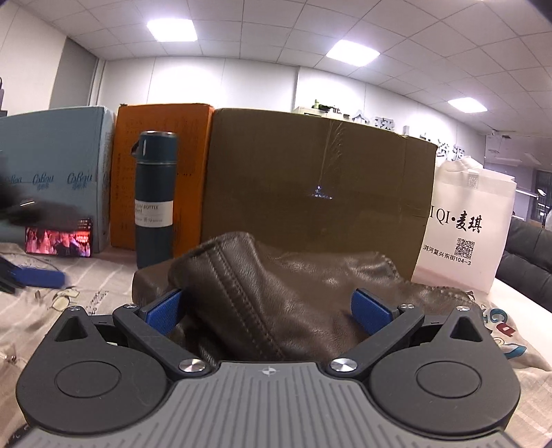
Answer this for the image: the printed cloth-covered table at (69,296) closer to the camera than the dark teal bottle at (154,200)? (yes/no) Yes
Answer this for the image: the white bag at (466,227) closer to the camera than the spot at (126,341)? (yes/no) No
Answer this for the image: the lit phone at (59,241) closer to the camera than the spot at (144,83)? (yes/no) Yes
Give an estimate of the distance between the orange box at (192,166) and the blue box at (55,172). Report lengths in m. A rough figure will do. I'd say 0.28 m.
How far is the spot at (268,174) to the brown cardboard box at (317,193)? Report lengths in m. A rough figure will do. Around 0.09 m, point to point.
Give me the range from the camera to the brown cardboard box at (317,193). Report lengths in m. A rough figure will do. 0.43 m, roughly.
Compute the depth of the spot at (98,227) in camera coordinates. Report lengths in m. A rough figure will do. Its depth is about 0.41 m.
